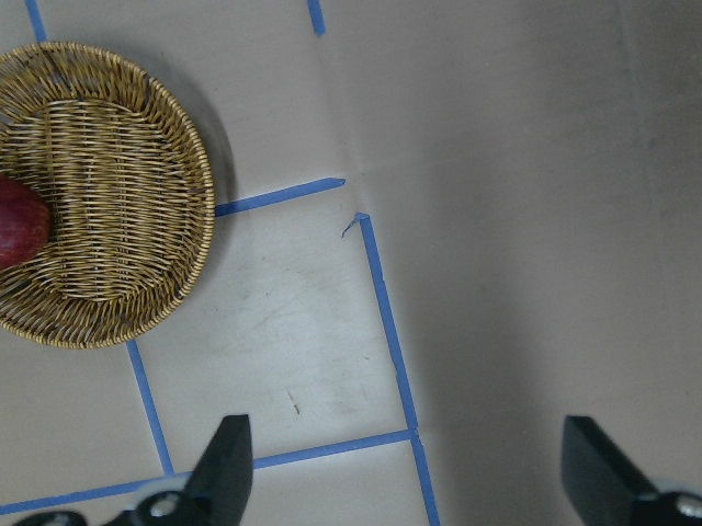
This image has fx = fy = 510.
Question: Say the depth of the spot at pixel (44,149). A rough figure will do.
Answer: about 44 cm

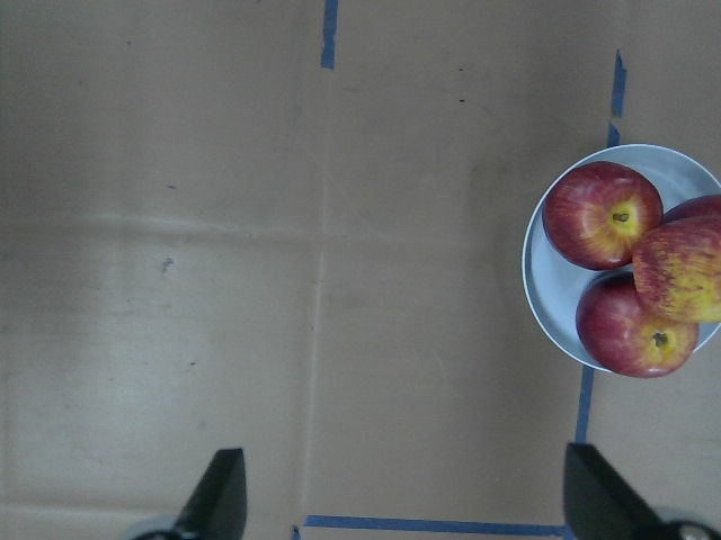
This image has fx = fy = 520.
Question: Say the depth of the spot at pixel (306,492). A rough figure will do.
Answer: about 44 cm

